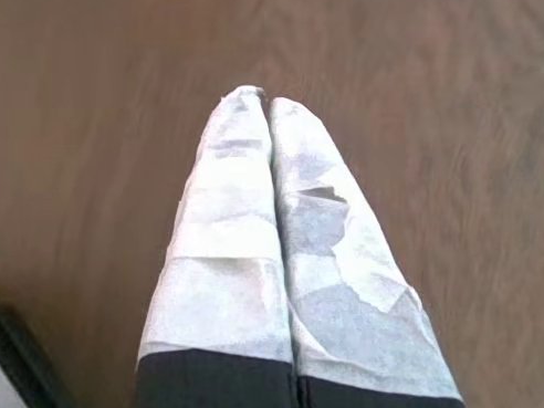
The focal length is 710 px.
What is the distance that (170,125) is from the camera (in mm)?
714

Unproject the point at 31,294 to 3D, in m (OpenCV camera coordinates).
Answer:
(-0.242, 0.091, 0.701)

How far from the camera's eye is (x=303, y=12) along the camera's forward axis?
72.0cm

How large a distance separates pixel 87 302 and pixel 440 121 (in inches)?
15.29

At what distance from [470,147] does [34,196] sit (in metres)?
0.434

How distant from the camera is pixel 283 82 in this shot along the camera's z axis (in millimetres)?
713

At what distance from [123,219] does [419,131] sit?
30.4cm

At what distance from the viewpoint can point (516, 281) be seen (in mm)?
694

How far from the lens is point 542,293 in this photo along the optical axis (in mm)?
692

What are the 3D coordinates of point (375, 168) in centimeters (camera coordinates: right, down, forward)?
(9.8, -3.6, 70.5)

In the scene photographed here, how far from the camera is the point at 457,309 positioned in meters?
0.692

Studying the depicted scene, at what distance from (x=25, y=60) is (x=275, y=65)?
26.3 cm

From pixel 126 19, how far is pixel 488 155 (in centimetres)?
38.6

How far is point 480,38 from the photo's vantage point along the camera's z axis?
713mm

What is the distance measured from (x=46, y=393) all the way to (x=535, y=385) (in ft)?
1.458

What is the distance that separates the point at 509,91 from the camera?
70.8cm

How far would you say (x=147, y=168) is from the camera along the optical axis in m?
0.710

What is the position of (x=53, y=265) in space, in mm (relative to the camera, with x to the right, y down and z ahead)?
(-220, 62, 703)
